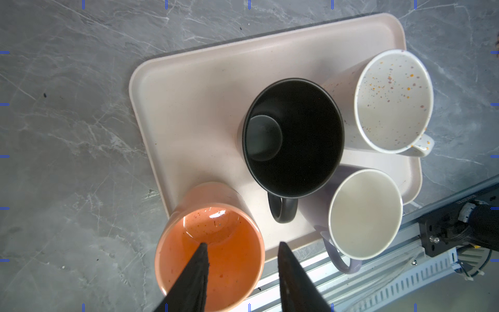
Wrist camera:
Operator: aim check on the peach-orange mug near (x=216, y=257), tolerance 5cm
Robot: No.
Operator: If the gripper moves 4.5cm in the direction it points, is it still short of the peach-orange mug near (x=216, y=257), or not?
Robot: Yes.
